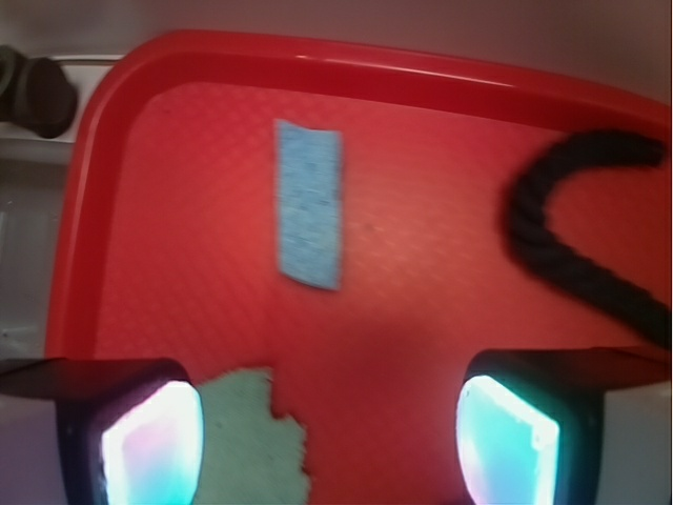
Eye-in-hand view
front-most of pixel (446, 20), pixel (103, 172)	Pixel (446, 20).
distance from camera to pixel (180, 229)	17.0 centimetres.
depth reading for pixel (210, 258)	16.8 centimetres.
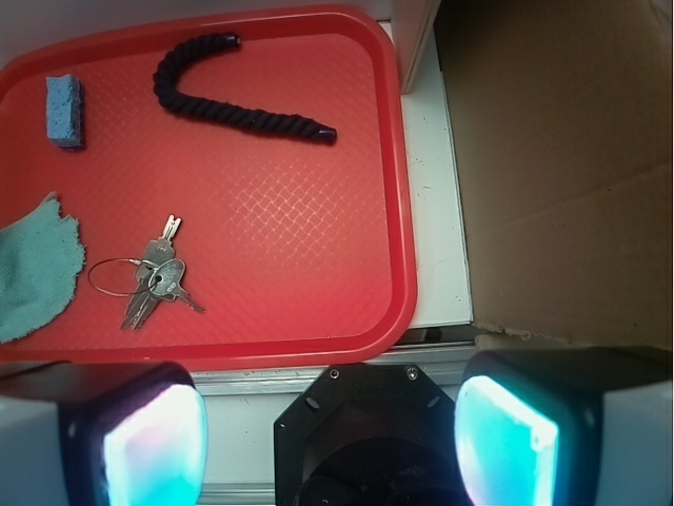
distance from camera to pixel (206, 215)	28.9 centimetres.
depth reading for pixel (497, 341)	24.4 centimetres.
